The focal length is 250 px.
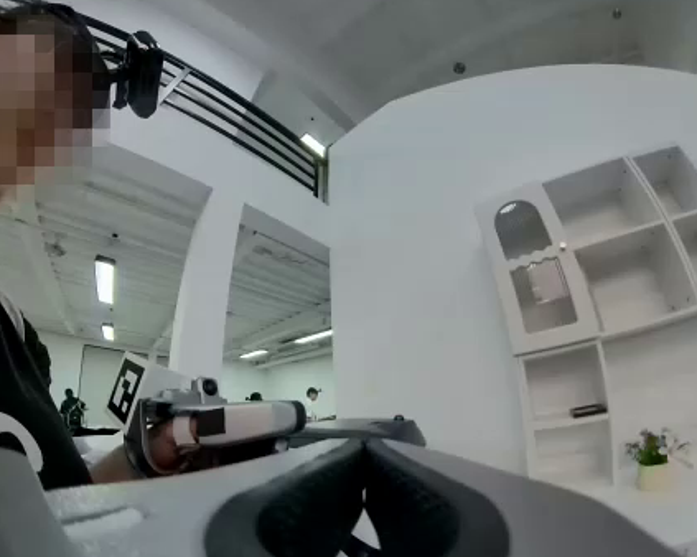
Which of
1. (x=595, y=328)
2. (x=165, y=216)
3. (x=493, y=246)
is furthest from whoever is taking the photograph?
(x=165, y=216)

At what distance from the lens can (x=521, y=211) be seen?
2.859ft

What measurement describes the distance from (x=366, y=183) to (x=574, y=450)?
216.0cm

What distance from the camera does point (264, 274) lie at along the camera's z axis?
271.5 centimetres

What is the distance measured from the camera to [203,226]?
1.286 meters

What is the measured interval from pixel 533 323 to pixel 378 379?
912mm

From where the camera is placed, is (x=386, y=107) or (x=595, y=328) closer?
(x=595, y=328)

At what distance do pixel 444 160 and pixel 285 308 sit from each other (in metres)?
2.771

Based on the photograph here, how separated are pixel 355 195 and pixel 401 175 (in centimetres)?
45.1

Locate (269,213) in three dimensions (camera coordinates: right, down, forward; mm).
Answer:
(-544, -454, 1692)

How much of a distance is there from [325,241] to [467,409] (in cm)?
158.4

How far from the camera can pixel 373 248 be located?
68.40 inches

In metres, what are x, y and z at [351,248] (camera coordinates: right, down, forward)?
(0.024, -0.231, 1.885)

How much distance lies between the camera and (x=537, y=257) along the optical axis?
0.776m

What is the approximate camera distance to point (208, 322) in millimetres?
1133

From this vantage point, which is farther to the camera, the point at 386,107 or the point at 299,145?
the point at 299,145

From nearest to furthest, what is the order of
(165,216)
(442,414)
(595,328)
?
(595,328), (442,414), (165,216)

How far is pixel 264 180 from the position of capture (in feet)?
5.758

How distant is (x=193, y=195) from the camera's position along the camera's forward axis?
143.3cm

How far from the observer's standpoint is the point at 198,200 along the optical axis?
4.833 ft

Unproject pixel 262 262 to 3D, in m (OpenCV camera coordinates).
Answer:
(-0.880, -0.171, 2.525)

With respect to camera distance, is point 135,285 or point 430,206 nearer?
point 430,206

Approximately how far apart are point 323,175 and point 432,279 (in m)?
1.872
